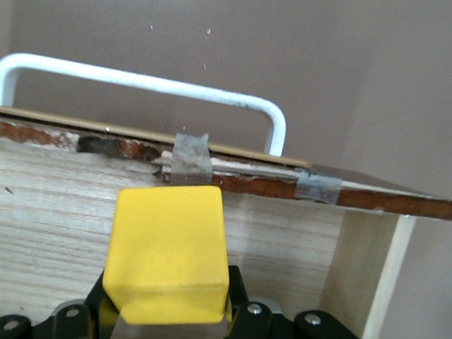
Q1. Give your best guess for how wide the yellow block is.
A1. 4.9 cm, roughly.

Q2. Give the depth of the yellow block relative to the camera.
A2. It's roughly 12.7 cm from the lens.

